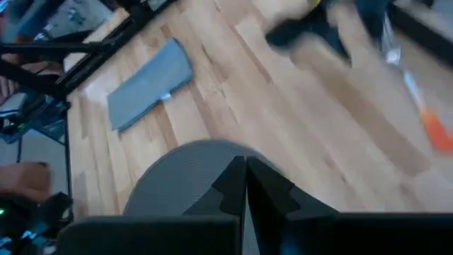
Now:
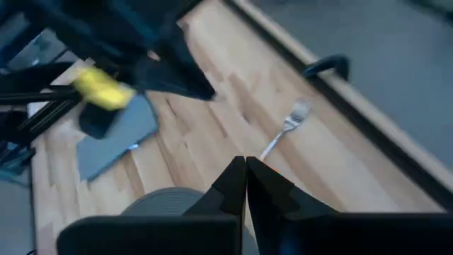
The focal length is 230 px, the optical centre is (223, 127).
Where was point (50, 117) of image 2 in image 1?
[84, 71]
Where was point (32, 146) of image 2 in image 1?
[68, 99]
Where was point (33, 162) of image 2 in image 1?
[68, 115]
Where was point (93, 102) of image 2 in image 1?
moved
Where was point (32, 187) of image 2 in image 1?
[68, 138]
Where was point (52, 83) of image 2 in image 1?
[84, 42]
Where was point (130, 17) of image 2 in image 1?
moved
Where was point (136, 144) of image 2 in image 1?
[168, 94]
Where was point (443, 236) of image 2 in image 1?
on the gripper
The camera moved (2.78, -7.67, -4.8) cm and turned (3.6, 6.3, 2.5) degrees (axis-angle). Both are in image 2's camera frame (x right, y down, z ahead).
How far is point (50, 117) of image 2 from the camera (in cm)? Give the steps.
Match in image 1: (84, 71)
Lens distortion: small
With the camera's turn undone = (84, 71) rotated by (-3.6, -6.3, -2.5) degrees = (47, 89)
Disparity in y = 89 - 117 = -28 px
Pixels from centre = 89 - 127 = -38 px
Depth = (focal length · move down - pixels from centre · move ahead) / disparity = (230 · (-7.67) - (-38) · (-4.8)) / (-28) = (-1764.1 - 182.4) / (-28) = -1946.5 / (-28) = 69.5 cm
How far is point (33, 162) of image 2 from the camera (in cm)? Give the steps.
Match in image 1: (68, 115)
Lens distortion: small
With the camera's turn undone = (68, 115) rotated by (-3.6, -6.3, -2.5) degrees = (28, 137)
Disparity in y = 137 - 162 = -25 px
Pixels from centre = 137 - 127 = 10 px
Depth = (focal length · move down - pixels from centre · move ahead) / disparity = (230 · (-7.67) - 10 · (-4.8)) / (-25) = (-1764.1 - (-48)) / (-25) = -1716.1 / (-25) = 68.6 cm
